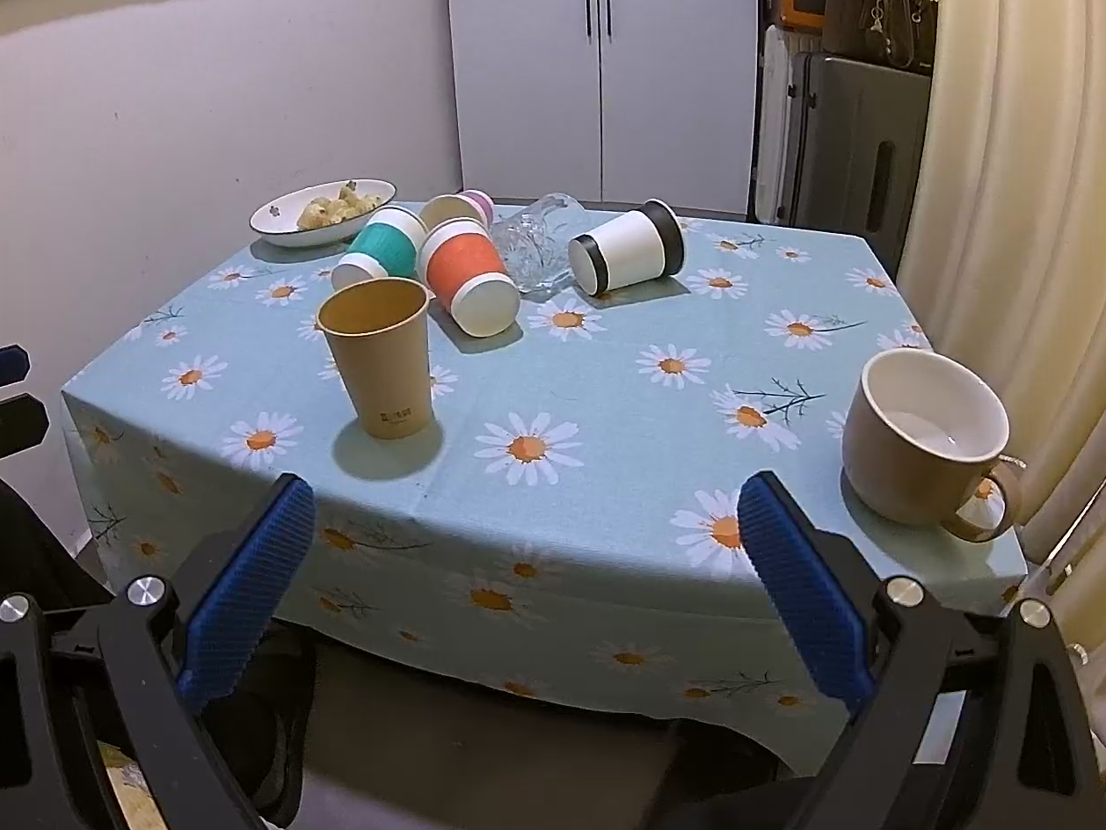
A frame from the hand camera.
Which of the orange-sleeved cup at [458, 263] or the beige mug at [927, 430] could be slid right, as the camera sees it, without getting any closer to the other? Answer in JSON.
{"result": "the beige mug"}
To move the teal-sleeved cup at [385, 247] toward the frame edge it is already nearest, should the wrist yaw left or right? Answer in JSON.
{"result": "right"}
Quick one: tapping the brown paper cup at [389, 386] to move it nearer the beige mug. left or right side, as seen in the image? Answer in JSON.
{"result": "left"}
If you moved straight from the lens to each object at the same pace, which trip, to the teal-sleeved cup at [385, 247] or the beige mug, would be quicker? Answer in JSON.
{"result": "the beige mug"}
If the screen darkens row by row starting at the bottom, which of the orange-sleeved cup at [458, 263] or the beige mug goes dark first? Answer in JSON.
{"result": "the beige mug"}
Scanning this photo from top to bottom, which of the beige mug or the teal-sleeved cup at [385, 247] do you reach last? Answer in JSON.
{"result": "the beige mug"}
